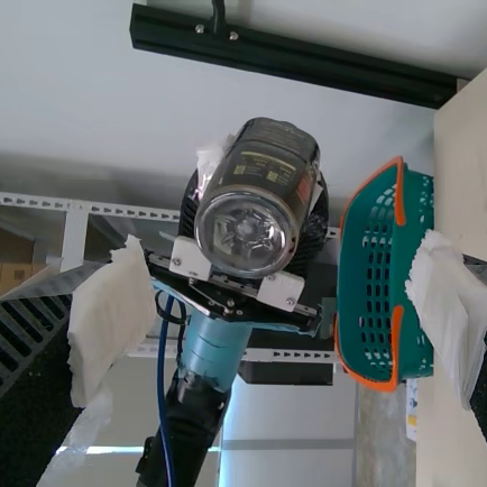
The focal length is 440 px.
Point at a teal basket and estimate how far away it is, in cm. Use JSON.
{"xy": [371, 218], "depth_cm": 92.7}
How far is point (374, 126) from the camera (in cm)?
87.8
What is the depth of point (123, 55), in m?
0.694
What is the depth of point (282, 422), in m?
2.667
